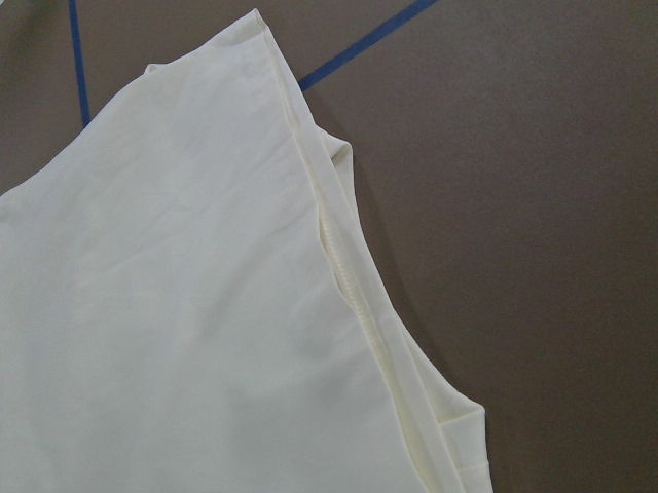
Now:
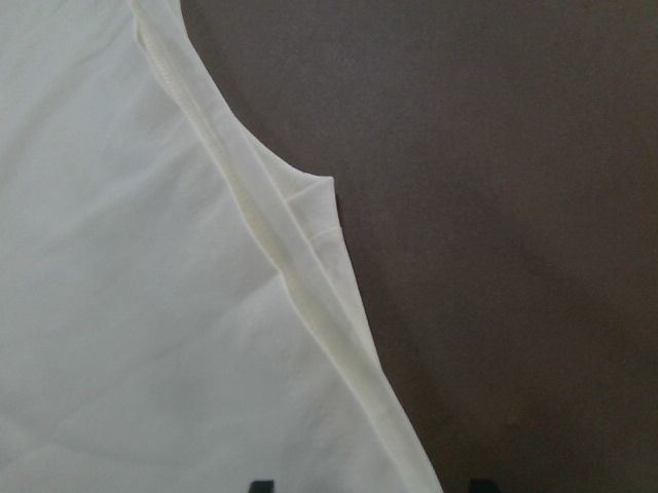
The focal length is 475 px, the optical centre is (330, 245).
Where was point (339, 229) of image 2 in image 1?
[487, 465]
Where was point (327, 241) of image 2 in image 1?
[475, 479]
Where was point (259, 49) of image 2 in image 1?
[424, 252]
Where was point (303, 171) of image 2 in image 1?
[457, 389]
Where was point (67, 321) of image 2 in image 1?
[259, 478]
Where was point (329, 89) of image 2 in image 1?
[487, 312]
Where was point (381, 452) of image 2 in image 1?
out of view
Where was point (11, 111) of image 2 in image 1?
[218, 270]
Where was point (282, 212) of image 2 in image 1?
[436, 437]
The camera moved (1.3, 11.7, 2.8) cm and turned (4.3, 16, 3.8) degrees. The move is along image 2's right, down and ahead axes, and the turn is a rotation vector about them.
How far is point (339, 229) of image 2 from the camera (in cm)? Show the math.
Match in image 1: (487, 465)
Lens distortion: small
Corrected for the turn = (487, 465) rotated by (-4.3, -16, -3.8) degrees = (367, 490)
Shift in y = 490 - 229 = 261 px
Pixels from centre = 490 - 245 = 245 px
Depth = (focal length · move down - pixels from centre · move ahead) / shift = (475 · 11.7 - 245 · 2.8) / 261 = (5557.5 - 686) / 261 = 4871.5 / 261 = 18.7 cm
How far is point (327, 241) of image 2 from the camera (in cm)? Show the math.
Match in image 1: (475, 479)
Lens distortion: small
Corrected for the turn = (475, 479) rotated by (-4.3, -16, -3.8) degrees = (357, 506)
Shift in y = 506 - 241 = 265 px
Pixels from centre = 506 - 245 = 261 px
Depth = (focal length · move down - pixels from centre · move ahead) / shift = (475 · 11.7 - 261 · 2.8) / 265 = (5557.5 - 730.8) / 265 = 4826.7 / 265 = 18.2 cm
